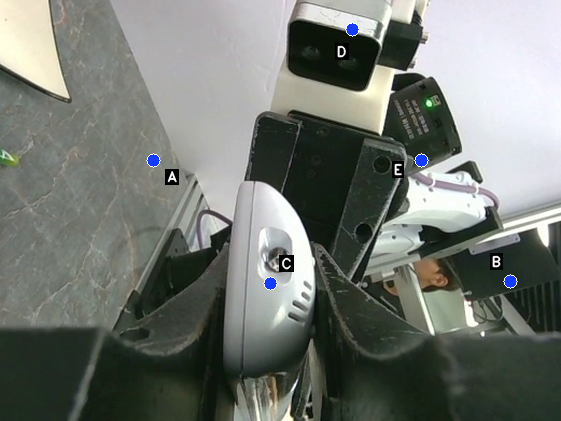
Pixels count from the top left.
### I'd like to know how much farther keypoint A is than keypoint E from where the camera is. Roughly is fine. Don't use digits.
Thirty-five centimetres.

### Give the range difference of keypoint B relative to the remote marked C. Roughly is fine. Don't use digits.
Eighty-nine centimetres.

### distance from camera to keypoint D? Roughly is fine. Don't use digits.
Seventeen centimetres.

